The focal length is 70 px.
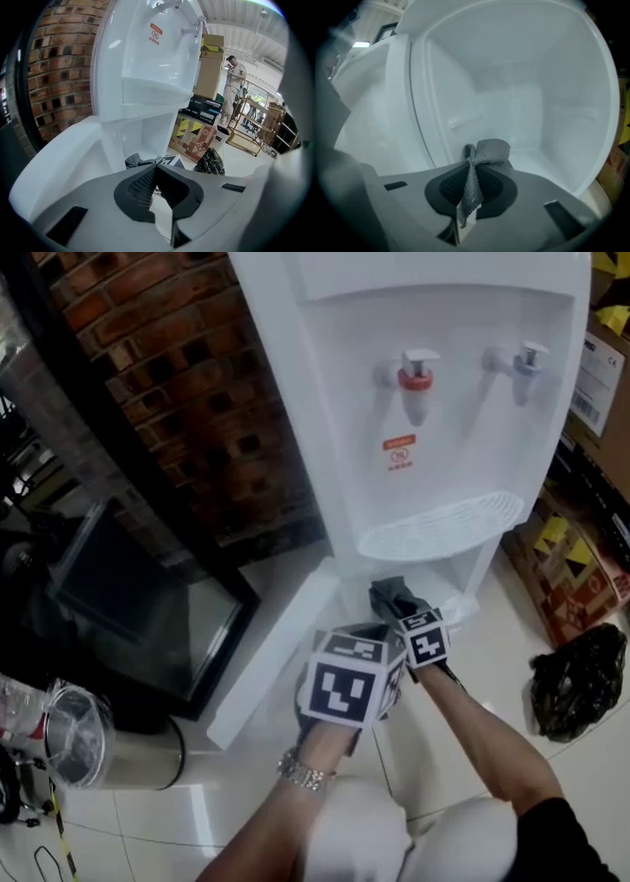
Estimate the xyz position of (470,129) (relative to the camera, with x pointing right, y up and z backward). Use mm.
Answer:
(-6, -9, -161)

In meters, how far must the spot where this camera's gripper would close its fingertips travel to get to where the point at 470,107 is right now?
0.117

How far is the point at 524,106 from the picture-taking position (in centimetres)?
17.5

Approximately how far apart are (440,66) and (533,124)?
254mm

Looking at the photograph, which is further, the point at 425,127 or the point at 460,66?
the point at 460,66

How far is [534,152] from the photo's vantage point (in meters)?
0.185

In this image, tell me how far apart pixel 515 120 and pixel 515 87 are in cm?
9.0

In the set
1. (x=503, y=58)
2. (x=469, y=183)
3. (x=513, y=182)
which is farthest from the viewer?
(x=503, y=58)

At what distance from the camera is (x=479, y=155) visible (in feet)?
0.324

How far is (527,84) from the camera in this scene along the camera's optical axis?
158mm

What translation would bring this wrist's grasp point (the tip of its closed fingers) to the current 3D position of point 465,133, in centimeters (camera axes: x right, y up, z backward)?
(-0.9, 3.6, -3.5)

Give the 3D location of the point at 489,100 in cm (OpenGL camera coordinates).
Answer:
(4.5, 7.0, -19.9)

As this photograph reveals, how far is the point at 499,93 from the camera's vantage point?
0.187 meters

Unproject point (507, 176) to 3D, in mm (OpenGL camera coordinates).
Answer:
(33, -49, -59)

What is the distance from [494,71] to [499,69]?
0.048 feet

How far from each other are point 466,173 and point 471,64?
9.01 inches

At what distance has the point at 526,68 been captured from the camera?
14.5 cm

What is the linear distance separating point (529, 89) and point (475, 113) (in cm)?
16.3

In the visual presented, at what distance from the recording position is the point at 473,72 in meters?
0.181

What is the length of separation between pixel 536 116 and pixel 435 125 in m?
0.239

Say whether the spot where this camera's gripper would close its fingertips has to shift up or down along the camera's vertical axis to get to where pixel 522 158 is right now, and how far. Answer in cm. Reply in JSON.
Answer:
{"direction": "down", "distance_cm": 5.0}

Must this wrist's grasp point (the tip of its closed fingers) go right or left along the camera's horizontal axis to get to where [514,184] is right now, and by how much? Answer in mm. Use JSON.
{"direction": "right", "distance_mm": 40}

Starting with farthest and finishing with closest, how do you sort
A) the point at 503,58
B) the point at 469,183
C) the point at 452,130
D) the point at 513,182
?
1. the point at 503,58
2. the point at 452,130
3. the point at 469,183
4. the point at 513,182

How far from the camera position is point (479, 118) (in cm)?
20.8

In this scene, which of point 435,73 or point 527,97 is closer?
point 435,73

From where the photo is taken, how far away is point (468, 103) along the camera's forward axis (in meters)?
0.168

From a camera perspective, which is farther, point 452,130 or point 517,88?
point 517,88
